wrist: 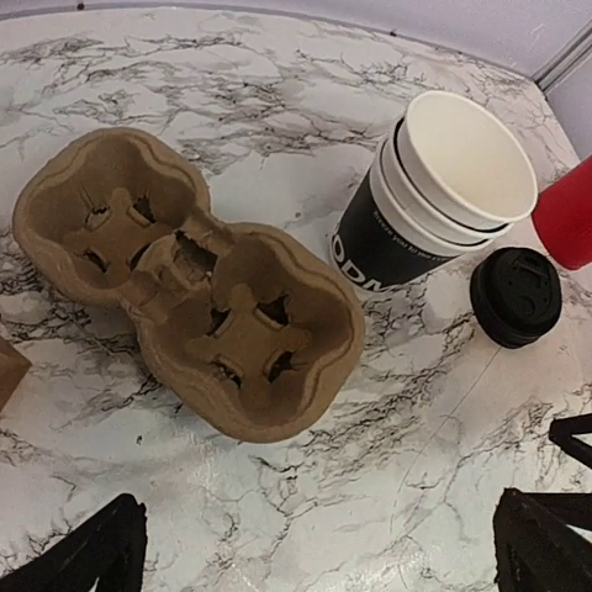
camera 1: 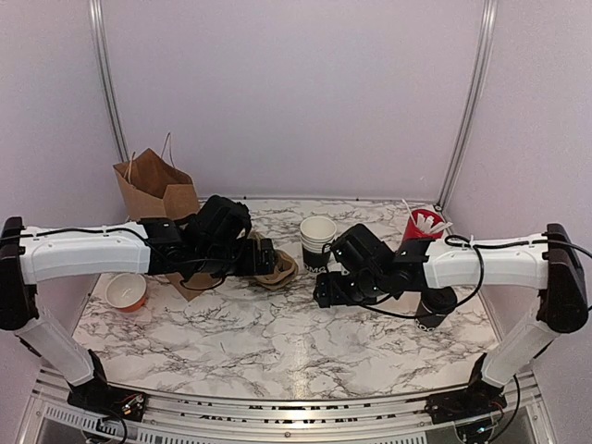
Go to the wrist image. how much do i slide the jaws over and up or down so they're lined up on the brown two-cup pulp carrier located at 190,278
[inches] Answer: 2.6in to the left, then 0.4in up
